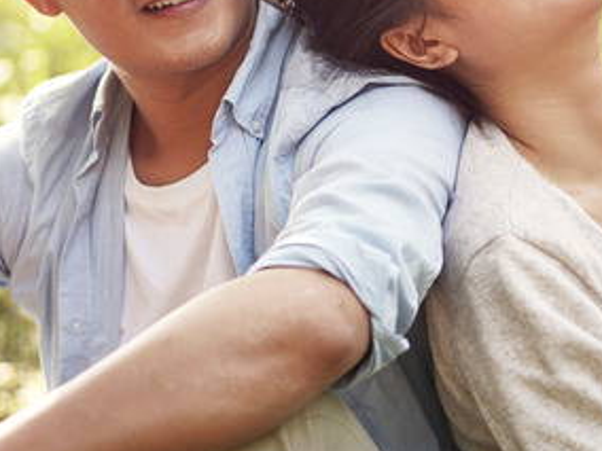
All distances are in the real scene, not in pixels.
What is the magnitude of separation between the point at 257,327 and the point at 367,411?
0.39 m

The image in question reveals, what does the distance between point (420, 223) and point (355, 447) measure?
275 mm

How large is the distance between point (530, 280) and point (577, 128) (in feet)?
0.97

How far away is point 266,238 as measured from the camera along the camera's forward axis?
2148 mm

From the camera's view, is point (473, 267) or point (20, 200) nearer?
point (473, 267)

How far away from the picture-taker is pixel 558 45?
201cm

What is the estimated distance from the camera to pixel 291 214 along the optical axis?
188 cm

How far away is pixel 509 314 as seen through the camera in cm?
184

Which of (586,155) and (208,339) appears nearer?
(208,339)

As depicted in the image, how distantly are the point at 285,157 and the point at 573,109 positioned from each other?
15.4 inches

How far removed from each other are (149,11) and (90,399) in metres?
0.71

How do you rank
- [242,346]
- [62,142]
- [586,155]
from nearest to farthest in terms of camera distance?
1. [242,346]
2. [586,155]
3. [62,142]

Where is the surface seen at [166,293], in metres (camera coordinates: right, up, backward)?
(-0.20, -0.10, -2.32)

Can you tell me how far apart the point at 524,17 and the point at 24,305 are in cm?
98

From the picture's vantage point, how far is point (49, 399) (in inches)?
69.6

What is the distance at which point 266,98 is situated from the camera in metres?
2.19

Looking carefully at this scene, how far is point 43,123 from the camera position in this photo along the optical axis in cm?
242

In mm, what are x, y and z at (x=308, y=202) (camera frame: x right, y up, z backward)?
(9, 28, -1858)

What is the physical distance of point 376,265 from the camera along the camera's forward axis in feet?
5.72

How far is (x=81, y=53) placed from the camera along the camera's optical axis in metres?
4.61

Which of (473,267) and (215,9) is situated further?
(215,9)

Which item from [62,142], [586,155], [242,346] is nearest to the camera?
[242,346]

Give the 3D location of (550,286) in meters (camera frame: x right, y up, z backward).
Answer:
(0.30, -0.07, -1.84)
